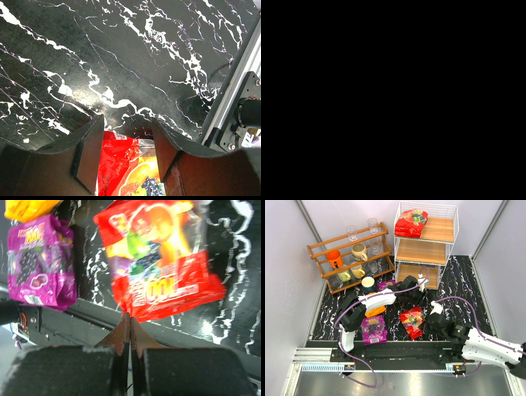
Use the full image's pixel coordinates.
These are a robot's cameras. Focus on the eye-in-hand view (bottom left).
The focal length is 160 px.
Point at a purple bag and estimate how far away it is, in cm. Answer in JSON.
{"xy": [40, 261], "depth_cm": 29.2}
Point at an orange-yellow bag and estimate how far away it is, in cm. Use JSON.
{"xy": [26, 208], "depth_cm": 28.5}
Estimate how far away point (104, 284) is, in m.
0.295
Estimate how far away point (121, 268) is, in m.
0.203
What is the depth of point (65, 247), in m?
0.290
